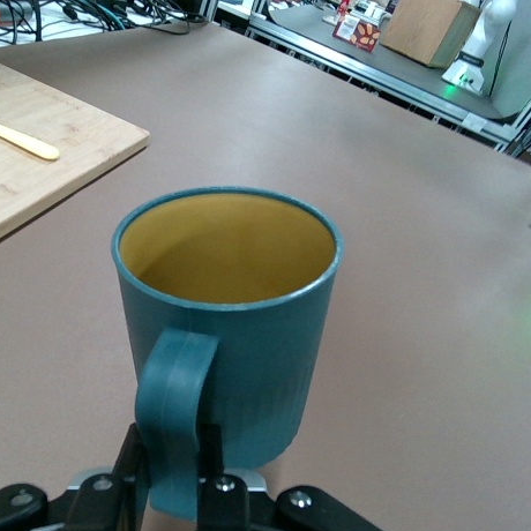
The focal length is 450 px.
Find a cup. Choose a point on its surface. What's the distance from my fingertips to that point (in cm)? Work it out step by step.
Where the fingertips would meet: at (173, 450), depth ≈ 16.4 cm
Cup: at (227, 269), depth ≈ 20.4 cm
Forward = object depth − fingertip depth = 20.4 − 16.4 = 4.0 cm
Right of the fingertips ≈ 2.2 cm
Down from the fingertips ≈ -6.7 cm
Total distance = √(forward² + right² + down²) = √(4.0² + 2.2² + (-6.7)²) = 8.1 cm
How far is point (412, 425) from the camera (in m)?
0.338
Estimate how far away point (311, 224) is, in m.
0.176
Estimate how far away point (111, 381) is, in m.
0.284
